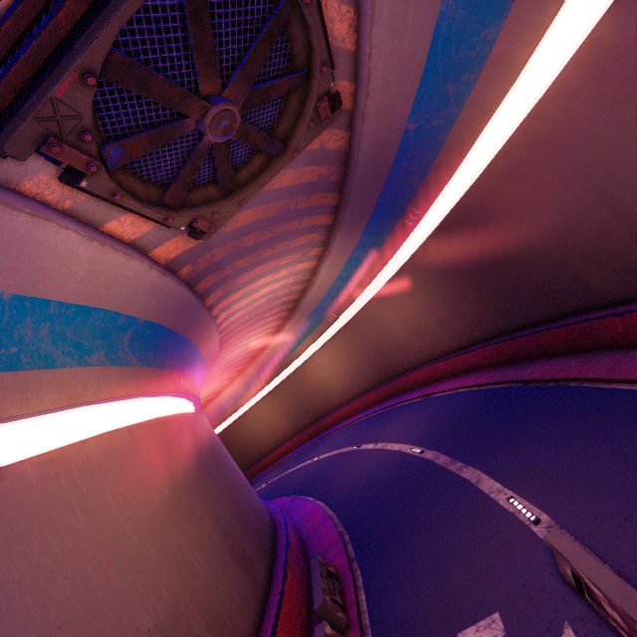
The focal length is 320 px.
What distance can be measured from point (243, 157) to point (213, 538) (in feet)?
35.1

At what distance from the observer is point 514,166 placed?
1039 centimetres

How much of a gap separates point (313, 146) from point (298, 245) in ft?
23.3

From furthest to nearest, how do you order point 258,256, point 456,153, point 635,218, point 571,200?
point 258,256 → point 456,153 → point 571,200 → point 635,218

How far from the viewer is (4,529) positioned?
5.17 metres

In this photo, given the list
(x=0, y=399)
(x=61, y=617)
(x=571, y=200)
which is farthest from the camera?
(x=571, y=200)

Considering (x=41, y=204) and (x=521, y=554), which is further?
(x=521, y=554)

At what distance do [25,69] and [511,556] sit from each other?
1203 centimetres

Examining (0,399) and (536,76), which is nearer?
(0,399)

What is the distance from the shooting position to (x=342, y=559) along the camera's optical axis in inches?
430

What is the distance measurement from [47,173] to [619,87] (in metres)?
11.9

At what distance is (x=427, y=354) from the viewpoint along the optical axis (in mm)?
22875

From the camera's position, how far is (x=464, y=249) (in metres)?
15.0

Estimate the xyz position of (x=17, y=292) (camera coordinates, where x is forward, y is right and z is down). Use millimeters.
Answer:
(6219, -5879, -515)

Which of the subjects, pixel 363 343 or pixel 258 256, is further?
pixel 363 343

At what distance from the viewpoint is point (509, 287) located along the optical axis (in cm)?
1409

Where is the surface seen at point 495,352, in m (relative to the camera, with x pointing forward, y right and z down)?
(16.69, 9.26, 1.80)

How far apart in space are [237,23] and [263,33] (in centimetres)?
52

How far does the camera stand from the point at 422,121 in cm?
1070

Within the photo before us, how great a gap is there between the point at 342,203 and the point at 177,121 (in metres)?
9.76

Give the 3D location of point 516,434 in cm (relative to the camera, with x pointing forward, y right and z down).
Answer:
(1070, 663, 389)

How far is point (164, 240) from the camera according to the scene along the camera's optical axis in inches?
391

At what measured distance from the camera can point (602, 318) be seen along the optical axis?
1056 centimetres
